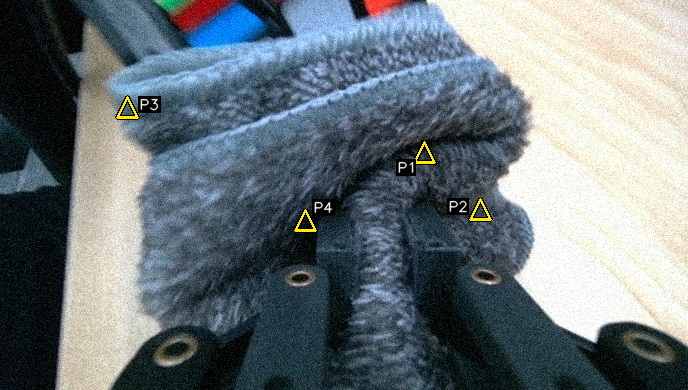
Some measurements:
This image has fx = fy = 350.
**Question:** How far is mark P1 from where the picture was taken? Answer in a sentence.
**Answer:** Measured from the camera, mark P1 is 3.6 in away.

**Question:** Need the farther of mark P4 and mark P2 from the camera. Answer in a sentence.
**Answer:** For mark P4 versus mark P2, the deeper object is mark P2.

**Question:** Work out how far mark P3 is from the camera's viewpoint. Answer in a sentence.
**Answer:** Mark P3 lies at roughly 2.8 in from the camera.

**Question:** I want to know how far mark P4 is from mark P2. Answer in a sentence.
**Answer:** Taking depth into account, mark P4 and mark P2 are 2.3 in apart.

